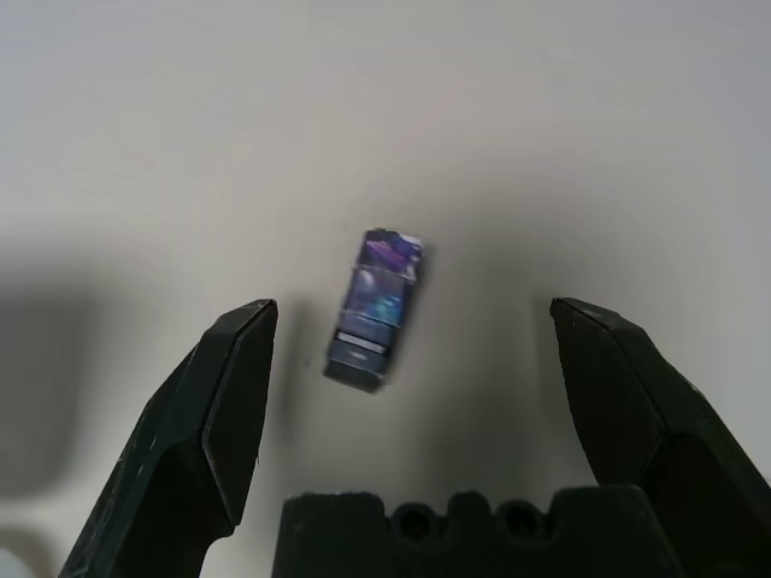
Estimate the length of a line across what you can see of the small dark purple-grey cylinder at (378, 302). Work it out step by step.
Physical size ≈ 4.6 cm
Opposite edges: (351, 387), (401, 233)
Size in pixels = sqrt((401 - 351)^2 + (387 - 233)^2) = 162 px
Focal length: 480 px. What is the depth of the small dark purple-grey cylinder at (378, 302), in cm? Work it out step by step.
Distance from the camera = focal length * physical size / size in pixels = 480 * 4.6 / 162 = 13.6 cm
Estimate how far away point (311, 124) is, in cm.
15.9
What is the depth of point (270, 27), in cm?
16.8
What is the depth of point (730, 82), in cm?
16.3
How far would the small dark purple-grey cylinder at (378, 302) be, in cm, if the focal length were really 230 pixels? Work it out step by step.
Distance from the camera = focal length * physical size / size in pixels = 230 * 4.6 / 162 = 6.5 cm
